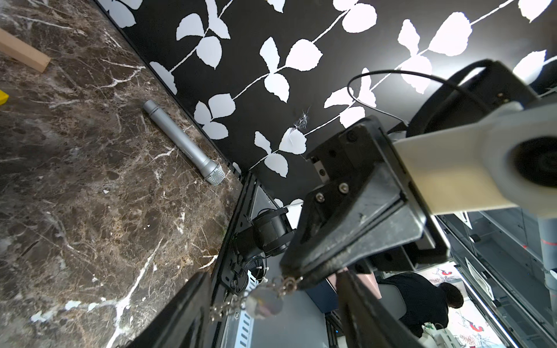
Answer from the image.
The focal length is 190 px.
Which way is the silver microphone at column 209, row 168, left or right of the gripper jaws? Answer in a sentence. -> The lateral correction needed for the silver microphone is to the left.
How far off is the silver microphone from whoever took this picture? A rough figure will do. Answer in a sentence. -> The distance between the camera and the silver microphone comes out to 477 millimetres.
